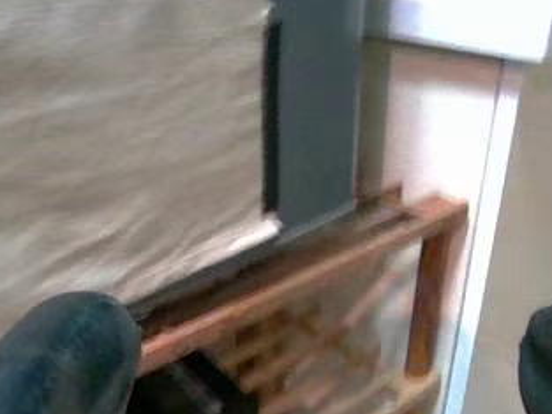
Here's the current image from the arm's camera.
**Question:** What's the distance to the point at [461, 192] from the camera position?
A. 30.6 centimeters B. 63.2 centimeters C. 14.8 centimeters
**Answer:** B. 63.2 centimeters

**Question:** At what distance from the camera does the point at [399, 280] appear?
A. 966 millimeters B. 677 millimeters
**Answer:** B. 677 millimeters

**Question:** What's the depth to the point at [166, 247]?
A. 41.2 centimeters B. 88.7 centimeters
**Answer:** A. 41.2 centimeters

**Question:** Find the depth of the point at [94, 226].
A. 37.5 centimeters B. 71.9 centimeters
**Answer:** A. 37.5 centimeters

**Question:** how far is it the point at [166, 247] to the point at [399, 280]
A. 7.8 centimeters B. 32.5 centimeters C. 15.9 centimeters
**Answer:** B. 32.5 centimeters

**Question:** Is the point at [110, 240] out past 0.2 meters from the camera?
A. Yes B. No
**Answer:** A. Yes

